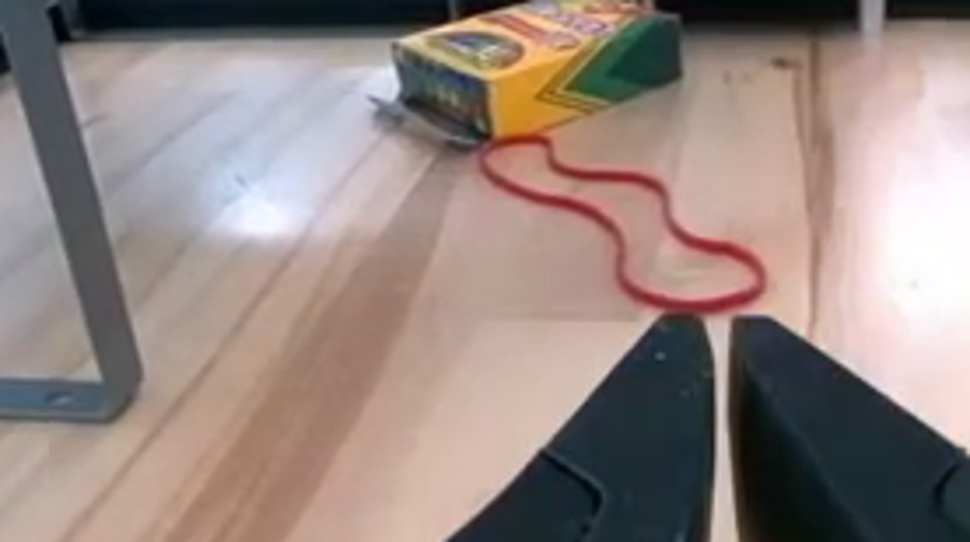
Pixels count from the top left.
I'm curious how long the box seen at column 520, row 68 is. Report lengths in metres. 0.118 meters
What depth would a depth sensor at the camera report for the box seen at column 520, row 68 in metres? 0.432 meters
